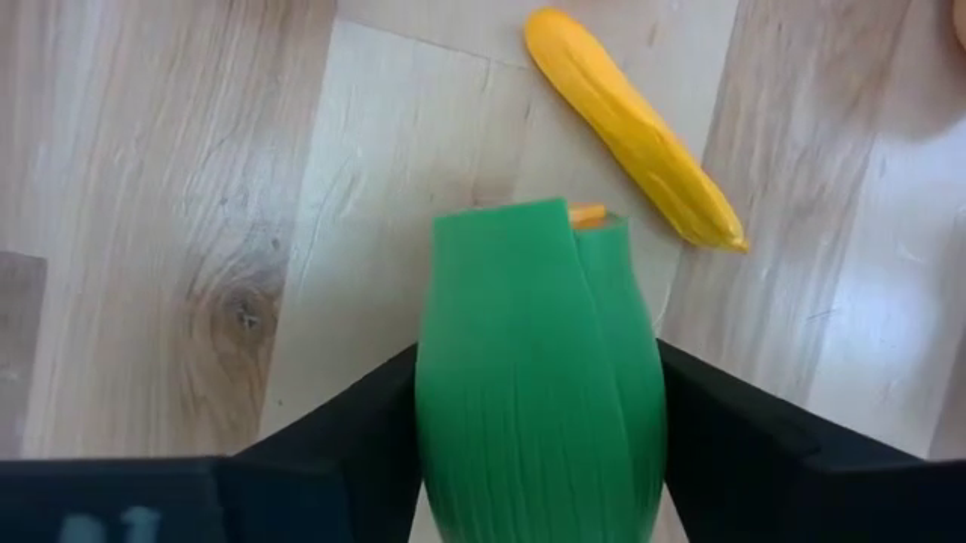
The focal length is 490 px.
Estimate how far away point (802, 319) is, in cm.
12.6
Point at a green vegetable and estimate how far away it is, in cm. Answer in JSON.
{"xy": [538, 394], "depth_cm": 7.3}
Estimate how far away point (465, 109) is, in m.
0.105
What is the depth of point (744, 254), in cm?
12.1
